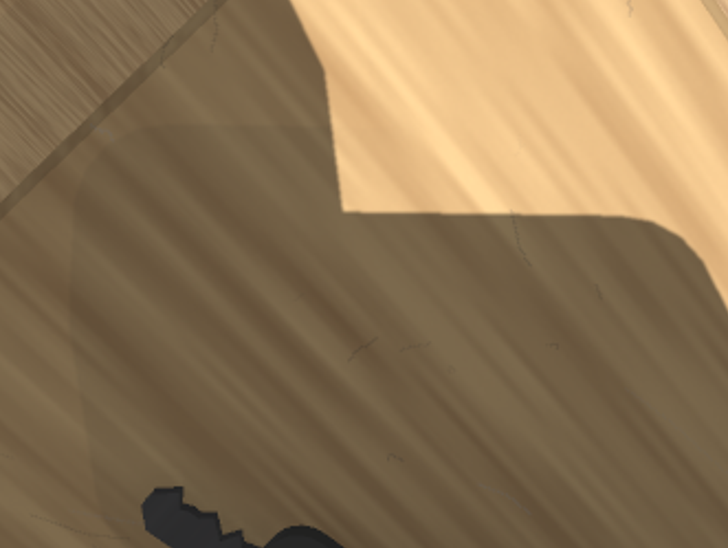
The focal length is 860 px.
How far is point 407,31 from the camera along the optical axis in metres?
0.11

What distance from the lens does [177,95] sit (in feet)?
0.39

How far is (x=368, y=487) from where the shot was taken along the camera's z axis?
131 mm

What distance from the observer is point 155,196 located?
12.2 centimetres

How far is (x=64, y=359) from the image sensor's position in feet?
0.43

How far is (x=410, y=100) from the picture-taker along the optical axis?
11.5cm
